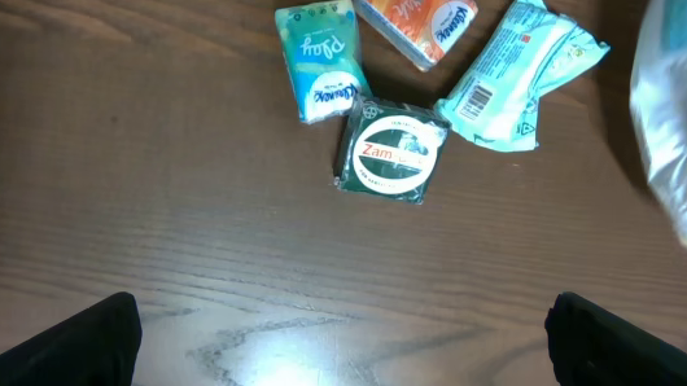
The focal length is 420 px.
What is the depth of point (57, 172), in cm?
28.5
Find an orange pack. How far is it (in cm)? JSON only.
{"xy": [408, 4], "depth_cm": 28.3}
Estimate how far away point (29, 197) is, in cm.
28.2
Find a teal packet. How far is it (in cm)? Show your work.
Pixel: (541, 51)
Edges: (473, 143), (567, 17)
Size in pixels = sqrt((567 - 473)^2 + (143 - 17)^2) = 157 px
Physical size: about 10.7 cm
Distance = focal length * physical size / size in pixels = 420 * 10.7 / 157 = 28.6 cm
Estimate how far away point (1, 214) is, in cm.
28.0
